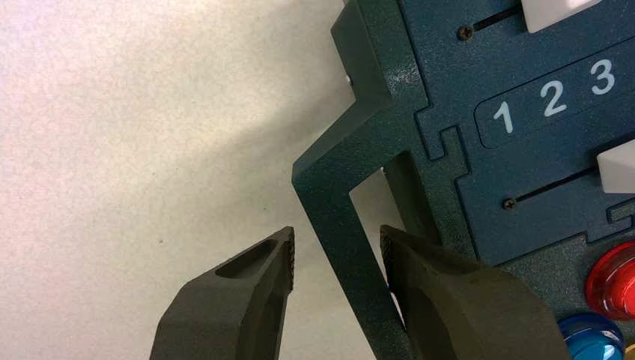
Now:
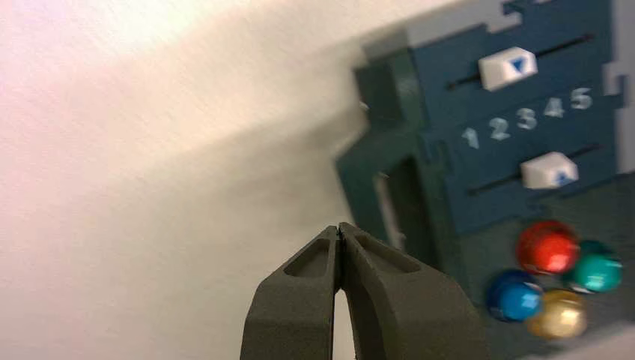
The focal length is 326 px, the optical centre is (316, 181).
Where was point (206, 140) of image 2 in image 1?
[232, 191]
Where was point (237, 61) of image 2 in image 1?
[263, 96]
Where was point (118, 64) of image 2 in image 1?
[124, 112]
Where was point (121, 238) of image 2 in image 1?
[149, 303]
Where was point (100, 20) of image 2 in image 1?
[98, 64]
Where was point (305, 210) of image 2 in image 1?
hidden
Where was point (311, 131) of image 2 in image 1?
hidden
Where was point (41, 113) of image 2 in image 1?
[47, 176]
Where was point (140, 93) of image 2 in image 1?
[152, 144]
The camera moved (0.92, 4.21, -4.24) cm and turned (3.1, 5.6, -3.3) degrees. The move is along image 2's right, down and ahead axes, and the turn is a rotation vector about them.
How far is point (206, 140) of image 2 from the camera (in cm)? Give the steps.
Match in image 1: (232, 191)
Lens distortion: small
Corrected for the turn = (232, 191) rotated by (-3.1, -5.6, 3.3) degrees = (196, 203)
Shift in y = 203 - 140 = 63 px
Pixels from centre = 203 - 181 = 22 px
Depth = (focal length * move down - pixels from centre * move ahead) / shift = (326 * 4.21 - 22 * (-4.24)) / 63 = (1372.46 - (-93.28)) / 63 = 1465.74 / 63 = 23.3 cm
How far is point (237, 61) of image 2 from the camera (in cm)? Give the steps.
Match in image 1: (263, 96)
Lens distortion: small
Corrected for the turn = (263, 96) rotated by (-3.1, -5.6, 3.3) degrees = (235, 109)
Shift in y = 109 - 61 = 48 px
Pixels from centre = 109 - 181 = -72 px
Depth = (focal length * move down - pixels from centre * move ahead) / shift = (326 * 4.21 - (-72) * (-4.24)) / 48 = (1372.46 - 305.28) / 48 = 1067.18 / 48 = 22.2 cm
